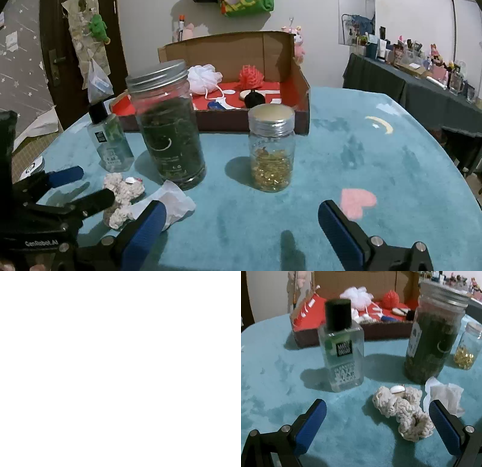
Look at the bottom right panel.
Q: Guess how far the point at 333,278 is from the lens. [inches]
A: It's about 13.9 in away.
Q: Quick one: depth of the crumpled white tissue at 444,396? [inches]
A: Its depth is about 5.3 in.
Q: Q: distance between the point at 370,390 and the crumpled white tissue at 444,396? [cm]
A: Somewhere around 9.4 cm.
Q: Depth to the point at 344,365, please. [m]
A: The point at 344,365 sits about 0.140 m away.
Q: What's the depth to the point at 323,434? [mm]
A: 121 mm or so.
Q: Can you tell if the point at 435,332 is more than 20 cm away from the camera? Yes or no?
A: no
